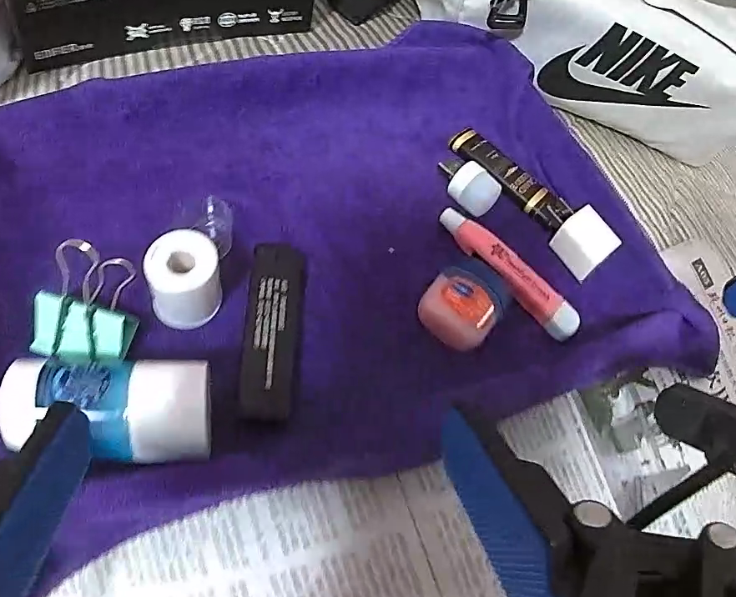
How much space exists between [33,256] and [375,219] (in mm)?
168

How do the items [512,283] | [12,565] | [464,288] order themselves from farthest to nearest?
[512,283] → [464,288] → [12,565]

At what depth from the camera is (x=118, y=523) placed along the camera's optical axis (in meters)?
0.146

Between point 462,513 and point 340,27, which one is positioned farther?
point 340,27

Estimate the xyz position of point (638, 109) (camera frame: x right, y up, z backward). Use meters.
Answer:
(0.210, 0.134, -0.328)

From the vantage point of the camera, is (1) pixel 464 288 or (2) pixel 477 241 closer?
(1) pixel 464 288

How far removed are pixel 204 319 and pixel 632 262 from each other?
0.222 meters

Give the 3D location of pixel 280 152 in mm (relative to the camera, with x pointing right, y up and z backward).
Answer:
(-46, 79, -266)

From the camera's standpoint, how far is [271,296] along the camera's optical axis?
0.211 meters

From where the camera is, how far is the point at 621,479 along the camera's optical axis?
22.1 centimetres

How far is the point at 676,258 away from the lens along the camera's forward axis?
0.296 metres

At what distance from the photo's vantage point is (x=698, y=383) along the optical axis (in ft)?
0.843

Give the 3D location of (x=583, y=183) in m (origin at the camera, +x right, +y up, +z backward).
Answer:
(0.129, 0.064, -0.277)

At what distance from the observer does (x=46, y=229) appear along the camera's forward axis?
8.20 inches

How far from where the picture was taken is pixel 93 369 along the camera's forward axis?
157 mm

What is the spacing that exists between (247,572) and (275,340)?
93 millimetres

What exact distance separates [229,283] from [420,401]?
9.8 cm

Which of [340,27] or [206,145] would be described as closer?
[206,145]

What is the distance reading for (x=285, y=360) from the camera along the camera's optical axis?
19.9 centimetres

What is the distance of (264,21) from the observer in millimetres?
319

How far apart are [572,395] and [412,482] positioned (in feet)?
0.309

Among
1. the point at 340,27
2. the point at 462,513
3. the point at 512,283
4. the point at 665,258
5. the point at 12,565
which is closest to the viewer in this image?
the point at 12,565

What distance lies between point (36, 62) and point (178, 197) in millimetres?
165
